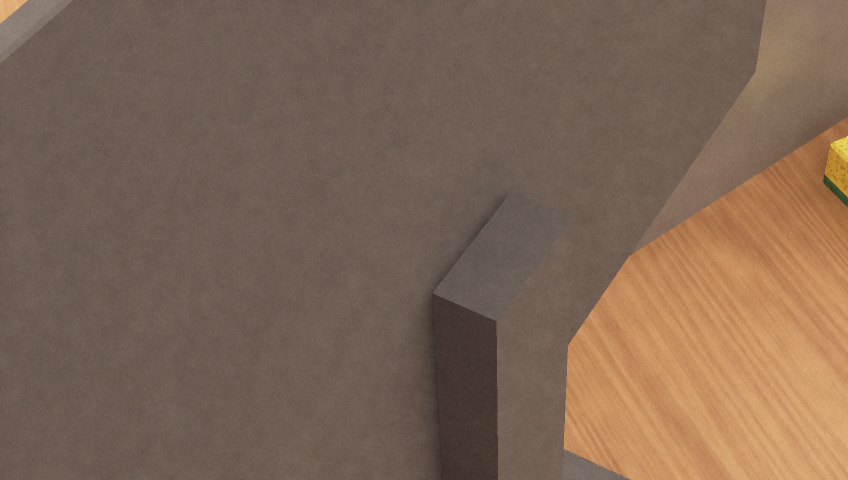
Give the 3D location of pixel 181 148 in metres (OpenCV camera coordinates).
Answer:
(-0.056, -0.021, 0.368)

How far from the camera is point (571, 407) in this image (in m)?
0.846

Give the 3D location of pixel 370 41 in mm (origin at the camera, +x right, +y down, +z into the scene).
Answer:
(-15, -54, 432)

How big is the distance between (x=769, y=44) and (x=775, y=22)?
15mm

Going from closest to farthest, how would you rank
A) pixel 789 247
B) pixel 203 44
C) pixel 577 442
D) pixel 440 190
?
1. pixel 203 44
2. pixel 440 190
3. pixel 577 442
4. pixel 789 247

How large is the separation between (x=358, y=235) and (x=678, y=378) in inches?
16.67

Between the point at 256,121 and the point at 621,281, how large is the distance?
1.761 feet

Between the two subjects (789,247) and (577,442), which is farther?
(789,247)

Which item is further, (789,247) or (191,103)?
(789,247)

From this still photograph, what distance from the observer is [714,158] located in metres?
0.913

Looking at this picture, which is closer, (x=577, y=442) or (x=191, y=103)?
(x=191, y=103)

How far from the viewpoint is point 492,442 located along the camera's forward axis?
0.579 metres

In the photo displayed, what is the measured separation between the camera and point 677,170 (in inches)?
29.96

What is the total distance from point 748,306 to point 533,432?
1.021ft

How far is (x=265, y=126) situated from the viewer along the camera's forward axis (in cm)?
39.8

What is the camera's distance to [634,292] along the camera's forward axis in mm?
899

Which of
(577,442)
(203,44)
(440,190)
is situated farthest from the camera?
(577,442)

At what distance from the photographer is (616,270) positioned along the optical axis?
732 millimetres

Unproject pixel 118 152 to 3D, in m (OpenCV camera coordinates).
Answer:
(-0.067, -0.019, 0.346)

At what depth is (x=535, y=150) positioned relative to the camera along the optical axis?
57.7cm

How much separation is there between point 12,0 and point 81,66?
2.684ft

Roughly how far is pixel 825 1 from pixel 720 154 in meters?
0.104

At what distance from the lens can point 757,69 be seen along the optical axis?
885 mm
